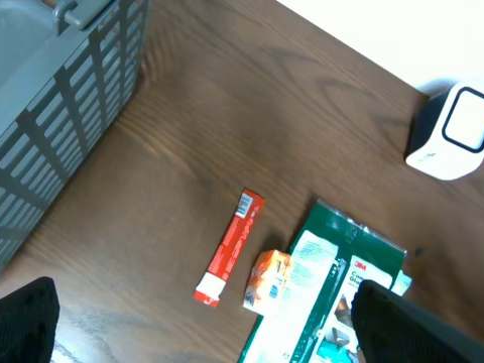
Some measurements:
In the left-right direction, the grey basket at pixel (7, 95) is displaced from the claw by 12.0 centimeters to the left.
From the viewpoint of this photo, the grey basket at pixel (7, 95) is 19.5 centimeters away.
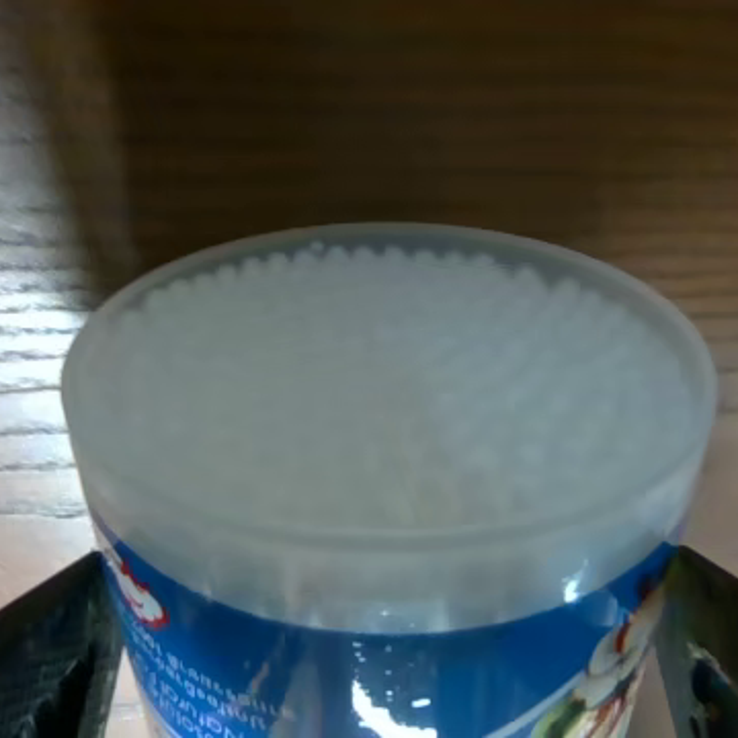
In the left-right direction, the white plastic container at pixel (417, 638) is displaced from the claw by 0.5 centimeters to the right.
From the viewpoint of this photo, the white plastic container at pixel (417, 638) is 7.0 centimeters away.
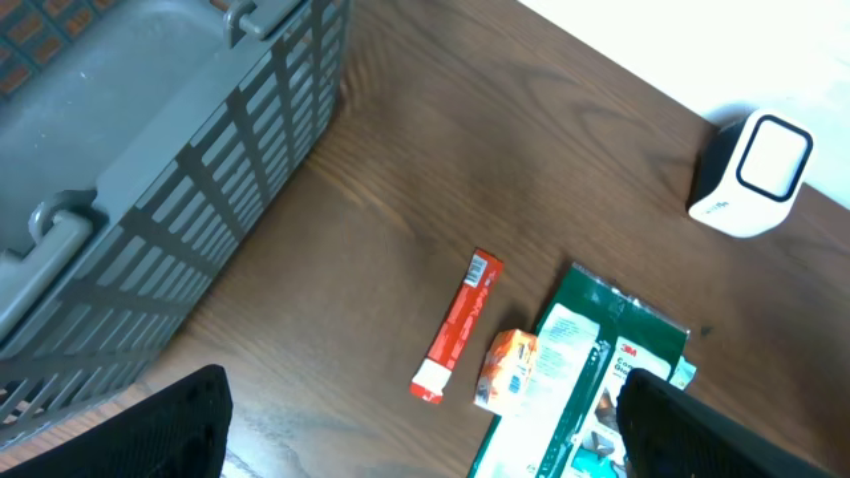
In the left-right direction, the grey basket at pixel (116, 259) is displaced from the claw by 14.7 centimeters to the left.
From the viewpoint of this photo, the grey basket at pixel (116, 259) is 20.2 centimeters away.
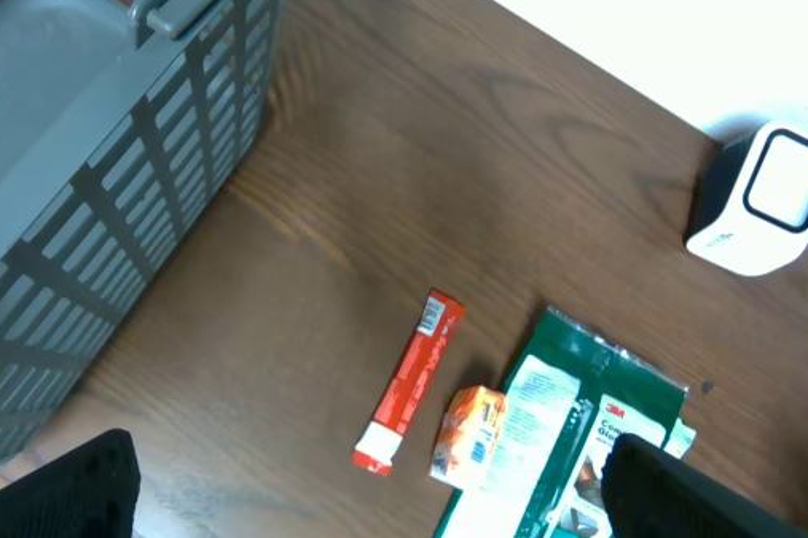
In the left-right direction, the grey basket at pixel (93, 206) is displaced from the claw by 12.3 centimeters to the left.
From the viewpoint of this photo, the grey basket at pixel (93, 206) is 22.5 centimeters away.
